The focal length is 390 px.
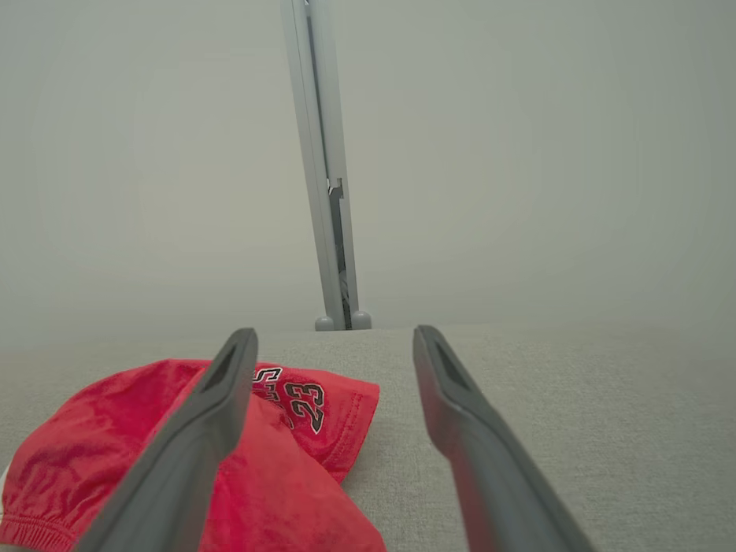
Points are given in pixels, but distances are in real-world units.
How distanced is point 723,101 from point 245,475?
2.754ft

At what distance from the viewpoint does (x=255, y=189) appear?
2.253 ft

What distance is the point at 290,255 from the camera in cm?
73.1

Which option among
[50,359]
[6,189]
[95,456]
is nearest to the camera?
[95,456]

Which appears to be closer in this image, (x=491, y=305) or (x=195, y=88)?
(x=195, y=88)

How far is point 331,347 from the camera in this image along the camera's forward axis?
1.420 feet

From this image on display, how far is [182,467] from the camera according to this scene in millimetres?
62

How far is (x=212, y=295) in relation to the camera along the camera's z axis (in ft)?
2.489

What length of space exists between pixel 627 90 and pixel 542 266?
0.969ft

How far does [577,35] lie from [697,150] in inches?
10.63

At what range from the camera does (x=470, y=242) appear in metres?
0.726

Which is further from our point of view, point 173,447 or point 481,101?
point 481,101

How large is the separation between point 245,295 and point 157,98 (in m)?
0.373

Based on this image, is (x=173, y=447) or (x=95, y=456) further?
(x=95, y=456)

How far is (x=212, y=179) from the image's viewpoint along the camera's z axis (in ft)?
2.228

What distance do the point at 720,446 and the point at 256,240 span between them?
66.4 centimetres

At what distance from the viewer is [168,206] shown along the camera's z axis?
69.4 centimetres

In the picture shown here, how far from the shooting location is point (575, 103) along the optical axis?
64.2 centimetres

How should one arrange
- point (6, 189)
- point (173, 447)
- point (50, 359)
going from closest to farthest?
point (173, 447) → point (50, 359) → point (6, 189)

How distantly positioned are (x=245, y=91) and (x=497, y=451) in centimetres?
68.9

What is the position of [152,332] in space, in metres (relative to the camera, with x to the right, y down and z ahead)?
(-0.464, 0.121, 0.785)

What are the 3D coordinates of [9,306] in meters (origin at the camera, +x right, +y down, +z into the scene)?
(-0.786, 0.064, 0.762)

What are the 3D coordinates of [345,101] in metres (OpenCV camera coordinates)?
(-0.038, -0.282, 0.646)
